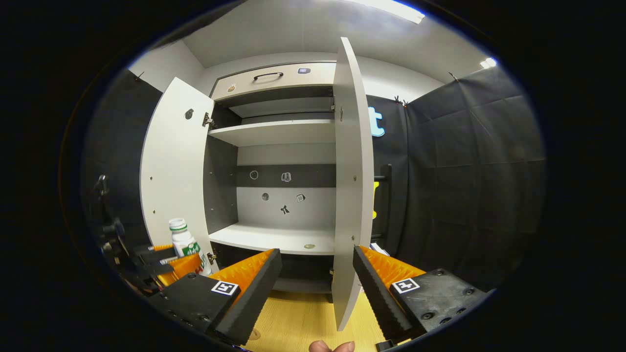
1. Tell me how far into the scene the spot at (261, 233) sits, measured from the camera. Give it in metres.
0.598 m
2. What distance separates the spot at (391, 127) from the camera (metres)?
1.042 m
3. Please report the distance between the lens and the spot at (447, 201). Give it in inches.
27.1 in
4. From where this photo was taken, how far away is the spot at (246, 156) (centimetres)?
75.8 cm
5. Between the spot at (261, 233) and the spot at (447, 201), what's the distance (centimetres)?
103.8 cm
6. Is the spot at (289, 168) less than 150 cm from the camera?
Yep
